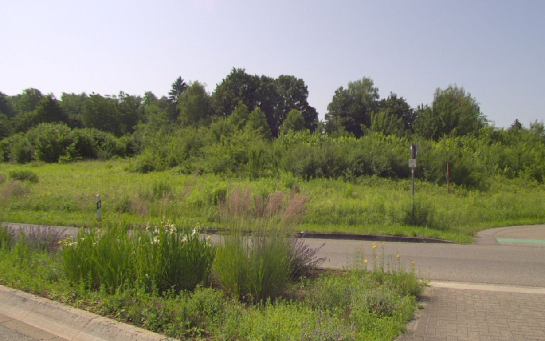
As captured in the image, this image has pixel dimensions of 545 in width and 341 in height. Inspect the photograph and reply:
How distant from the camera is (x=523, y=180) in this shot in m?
23.3

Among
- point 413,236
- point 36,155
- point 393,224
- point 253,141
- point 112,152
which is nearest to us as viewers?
point 413,236

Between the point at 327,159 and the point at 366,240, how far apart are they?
536 inches

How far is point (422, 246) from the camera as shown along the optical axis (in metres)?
10.5

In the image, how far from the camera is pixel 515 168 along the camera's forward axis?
2519cm

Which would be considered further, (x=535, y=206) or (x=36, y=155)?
(x=36, y=155)

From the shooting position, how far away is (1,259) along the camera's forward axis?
6.66 m

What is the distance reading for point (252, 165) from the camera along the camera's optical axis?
1073 inches

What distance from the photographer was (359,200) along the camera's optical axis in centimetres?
1776

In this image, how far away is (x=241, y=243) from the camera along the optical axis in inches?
455

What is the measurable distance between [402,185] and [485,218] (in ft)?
21.7

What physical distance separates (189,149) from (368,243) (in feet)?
89.6

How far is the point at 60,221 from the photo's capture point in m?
16.7

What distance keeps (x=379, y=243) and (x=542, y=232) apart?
6434 millimetres

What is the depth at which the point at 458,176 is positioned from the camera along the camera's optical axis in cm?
2285

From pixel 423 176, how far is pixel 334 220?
11847 mm

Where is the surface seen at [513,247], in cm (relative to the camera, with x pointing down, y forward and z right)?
(181, 1024, 583)

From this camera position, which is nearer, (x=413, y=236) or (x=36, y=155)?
(x=413, y=236)

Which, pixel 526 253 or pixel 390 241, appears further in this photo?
pixel 390 241

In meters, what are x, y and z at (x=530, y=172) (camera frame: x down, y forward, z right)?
(0.10, 23.13, 14.14)

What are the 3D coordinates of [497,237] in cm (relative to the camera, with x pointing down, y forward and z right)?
(193, 1254, 663)

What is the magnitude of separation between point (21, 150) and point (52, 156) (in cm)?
514

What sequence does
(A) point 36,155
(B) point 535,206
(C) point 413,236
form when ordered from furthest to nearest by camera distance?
(A) point 36,155
(B) point 535,206
(C) point 413,236
